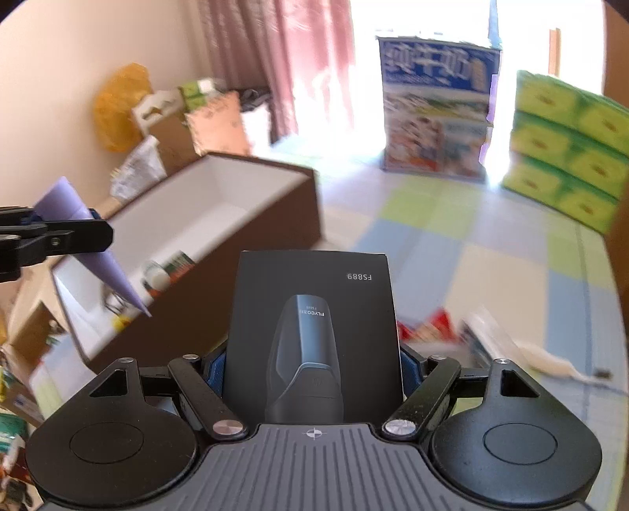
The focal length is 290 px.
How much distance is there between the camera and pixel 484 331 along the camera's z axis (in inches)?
9.62

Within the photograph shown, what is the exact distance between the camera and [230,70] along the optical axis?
1.55 meters

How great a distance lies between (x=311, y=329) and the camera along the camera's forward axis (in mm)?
109

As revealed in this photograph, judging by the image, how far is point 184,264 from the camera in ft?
1.44

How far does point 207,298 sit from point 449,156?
0.49 m

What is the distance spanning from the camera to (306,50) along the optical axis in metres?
1.25

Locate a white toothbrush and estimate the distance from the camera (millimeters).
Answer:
[550,360], 237 millimeters

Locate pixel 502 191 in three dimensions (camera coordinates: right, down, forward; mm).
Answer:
(375, -159, 480)

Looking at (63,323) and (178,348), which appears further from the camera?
(63,323)

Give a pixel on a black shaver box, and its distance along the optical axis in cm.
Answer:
(315, 315), 11.4 cm

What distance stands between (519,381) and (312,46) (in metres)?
1.71

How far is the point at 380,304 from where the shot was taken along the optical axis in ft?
0.40

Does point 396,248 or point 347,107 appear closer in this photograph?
point 396,248

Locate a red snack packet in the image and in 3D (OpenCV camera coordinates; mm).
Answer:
[436, 322], at (132, 54, 293)

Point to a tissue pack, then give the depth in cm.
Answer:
(491,338), 23.8 cm

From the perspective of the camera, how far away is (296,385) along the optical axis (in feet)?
0.30

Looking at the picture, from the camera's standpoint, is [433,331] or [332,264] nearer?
[332,264]

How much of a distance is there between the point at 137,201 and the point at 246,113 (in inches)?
46.30

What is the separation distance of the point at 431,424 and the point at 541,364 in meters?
0.30

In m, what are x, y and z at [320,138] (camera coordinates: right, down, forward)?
(0.018, -0.360, 0.734)

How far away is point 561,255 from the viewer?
1.149ft
